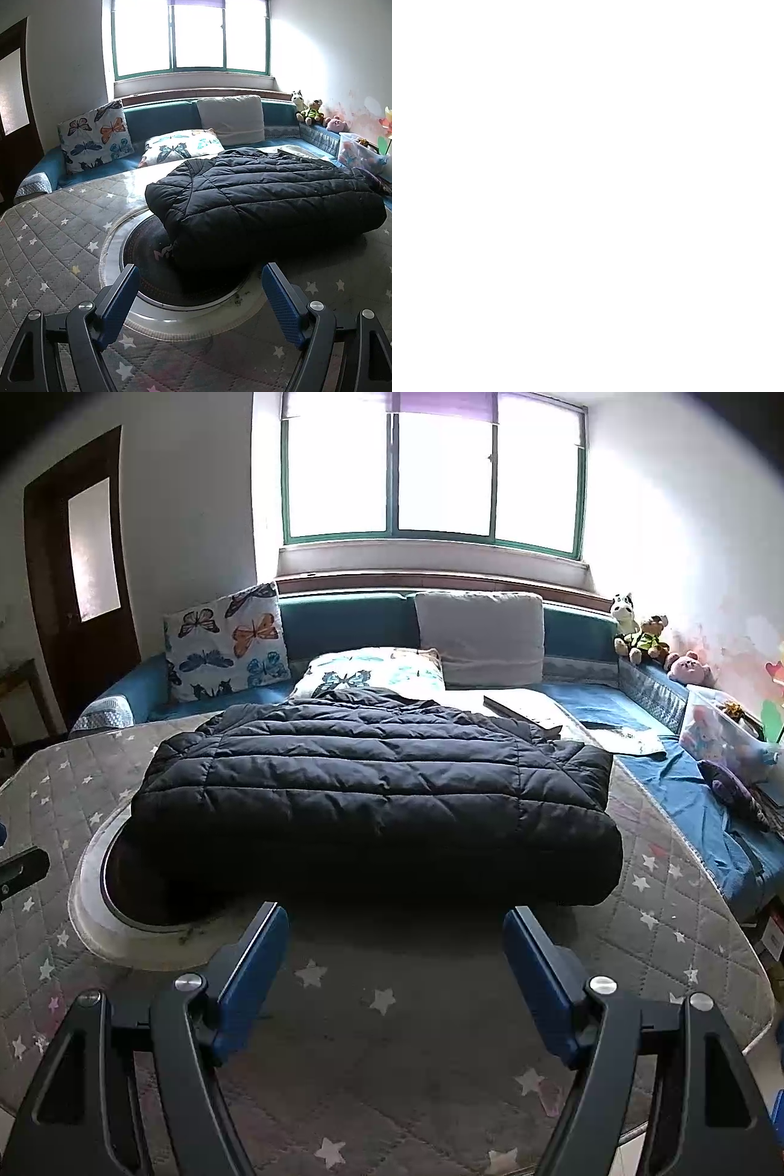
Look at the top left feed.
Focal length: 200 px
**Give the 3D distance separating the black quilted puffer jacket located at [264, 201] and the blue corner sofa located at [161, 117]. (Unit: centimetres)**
~176.1 cm

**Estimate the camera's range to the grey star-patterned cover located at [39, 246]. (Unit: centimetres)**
~38.7 cm

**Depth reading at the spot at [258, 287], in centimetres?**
~30.9 cm

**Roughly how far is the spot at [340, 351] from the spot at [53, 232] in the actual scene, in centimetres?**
~68.7 cm

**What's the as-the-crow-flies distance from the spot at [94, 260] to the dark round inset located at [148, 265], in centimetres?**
~12.3 cm

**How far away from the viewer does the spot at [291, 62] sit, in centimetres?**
~214.7 cm

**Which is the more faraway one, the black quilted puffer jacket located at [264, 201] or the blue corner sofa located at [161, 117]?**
the blue corner sofa

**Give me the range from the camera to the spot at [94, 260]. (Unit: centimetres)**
~36.3 cm

